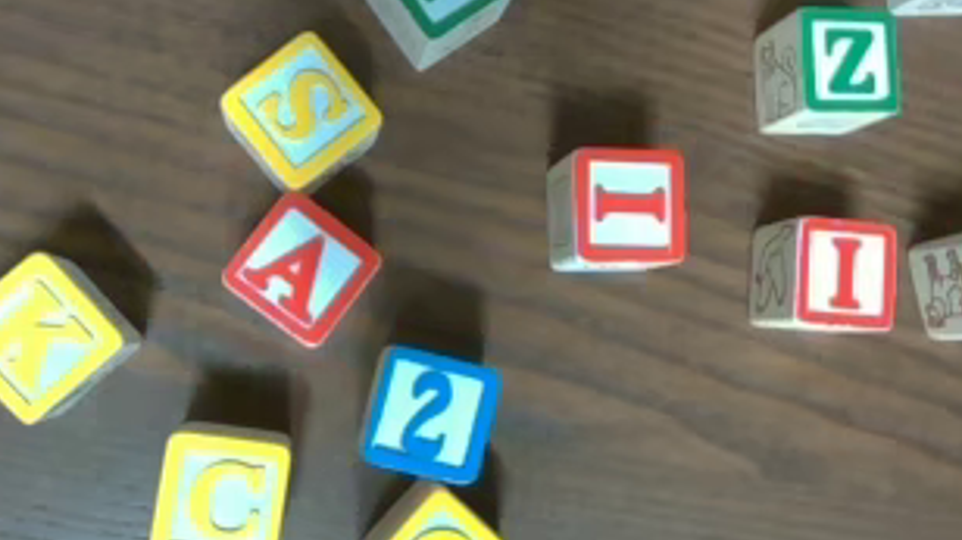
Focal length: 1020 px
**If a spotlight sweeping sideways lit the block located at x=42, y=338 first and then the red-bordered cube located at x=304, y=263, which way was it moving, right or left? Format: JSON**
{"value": "right"}

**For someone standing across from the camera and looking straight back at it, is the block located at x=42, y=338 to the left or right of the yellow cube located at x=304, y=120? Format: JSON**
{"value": "right"}

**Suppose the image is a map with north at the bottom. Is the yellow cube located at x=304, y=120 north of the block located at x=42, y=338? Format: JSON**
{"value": "no"}

